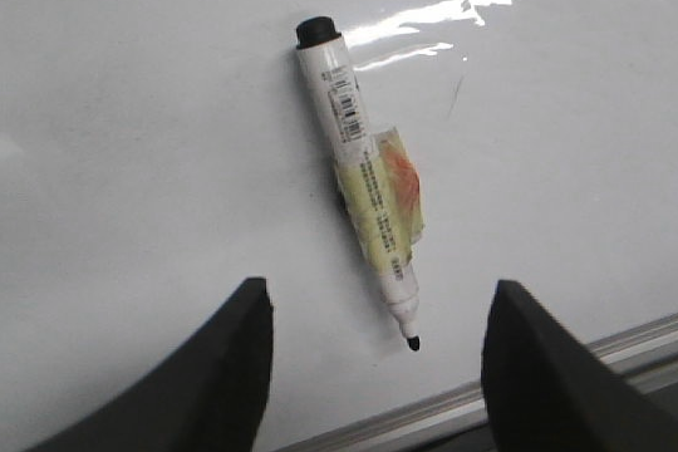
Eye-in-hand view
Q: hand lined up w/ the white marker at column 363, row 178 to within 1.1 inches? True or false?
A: True
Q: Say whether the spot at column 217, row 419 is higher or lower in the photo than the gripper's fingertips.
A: The spot at column 217, row 419 is lower in the photo.
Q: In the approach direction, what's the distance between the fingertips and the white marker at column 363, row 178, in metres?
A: Close to 0.094 metres.
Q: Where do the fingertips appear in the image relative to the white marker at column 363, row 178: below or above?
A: The fingertips appear below the white marker at column 363, row 178 in the image.
